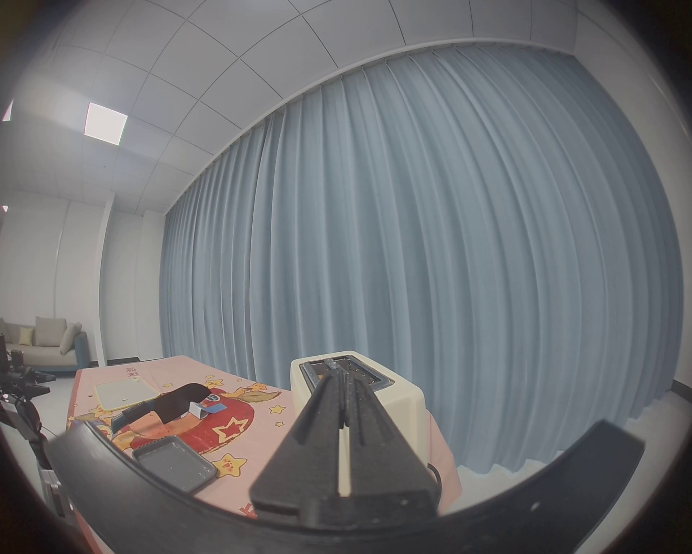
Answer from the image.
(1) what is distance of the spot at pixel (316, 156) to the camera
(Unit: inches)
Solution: 43.2 inches from the camera.
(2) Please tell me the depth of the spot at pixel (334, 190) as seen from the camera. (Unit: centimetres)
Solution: That's 103.8 centimetres.
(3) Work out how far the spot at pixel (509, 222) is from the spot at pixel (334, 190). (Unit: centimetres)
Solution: 89.7 centimetres
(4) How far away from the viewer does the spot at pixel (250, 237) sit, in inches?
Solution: Approximately 49.7 inches.
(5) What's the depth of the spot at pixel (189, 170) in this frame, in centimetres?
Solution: The spot at pixel (189, 170) sits about 193.0 centimetres away.
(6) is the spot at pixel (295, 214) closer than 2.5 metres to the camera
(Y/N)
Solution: Y.
